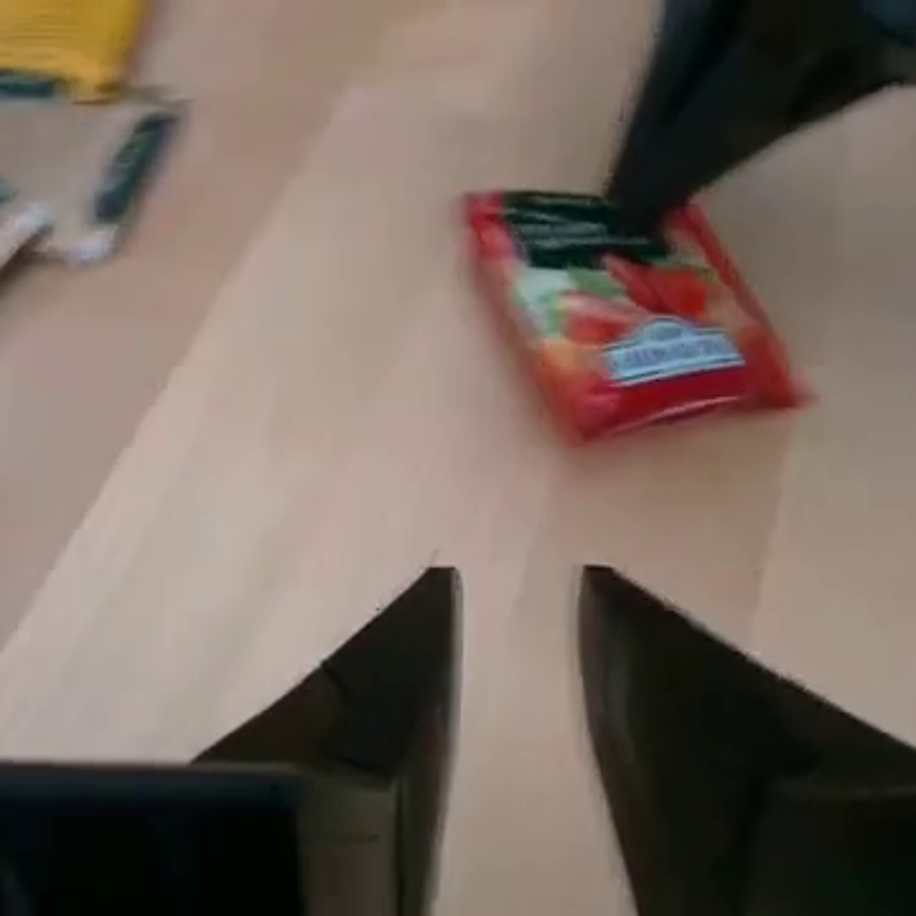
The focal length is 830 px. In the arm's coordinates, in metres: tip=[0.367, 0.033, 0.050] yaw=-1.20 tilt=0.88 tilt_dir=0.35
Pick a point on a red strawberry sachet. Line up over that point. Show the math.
Red strawberry sachet: pixel (632, 314)
Spot straight below the gripper: (471, 713)
Gap right in the image ≈ 0.038 m
Gap up in the image ≈ 0.087 m
Image right, in the arm's axes = (cos(yaw), sin(yaw)) = (cos(-1.20), sin(-1.20)) = (0.362, -0.932)
Image up, in the arm's axes = (-sin(yaw), cos(yaw)) = (0.932, 0.362)
Move = gap right × image right + gap up × image up = 0.038 × (0.362, -0.932) + 0.087 × (0.932, 0.362) = (0.095, -0.004) m
Target = tip + move = (0.367, 0.033) + (0.095, -0.004) = (0.462, 0.029) m
Distance to move = √(0.095² + (-0.004)²) = 0.095 m
Already lined up (within 0.02 m)? 0.095 ≥ 0.02, so no
